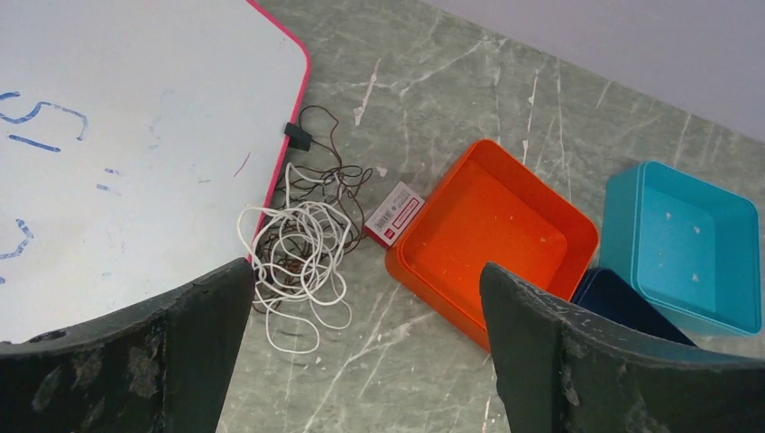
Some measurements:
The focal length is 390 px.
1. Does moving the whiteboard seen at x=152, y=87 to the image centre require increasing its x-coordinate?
yes
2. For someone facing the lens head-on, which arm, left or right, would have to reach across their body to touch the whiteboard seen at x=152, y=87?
left
